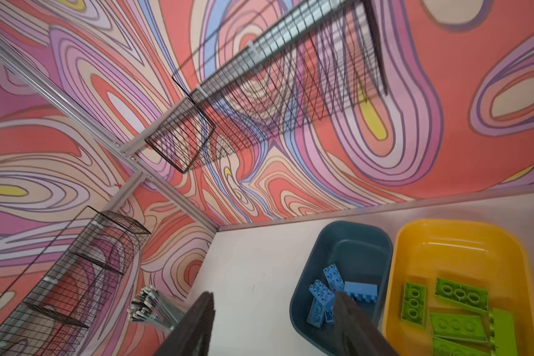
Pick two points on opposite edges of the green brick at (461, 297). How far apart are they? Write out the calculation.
Physical size ≈ 3.4 cm
Edges: (459, 305), (466, 284)
Apparent size = √((466 - 459)² + (305 - 284)²) = 22 px
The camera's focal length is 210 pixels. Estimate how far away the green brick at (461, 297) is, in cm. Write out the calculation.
Depth = focal length × physical size / apparent size = 210 × 3.4 / 22 = 32.5 cm
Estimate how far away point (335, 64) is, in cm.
37.5
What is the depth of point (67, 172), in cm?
61.7
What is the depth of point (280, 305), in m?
0.53
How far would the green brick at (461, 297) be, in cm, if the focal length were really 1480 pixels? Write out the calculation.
Depth = focal length × physical size / apparent size = 1480 × 3.4 / 22 = 228.7 cm
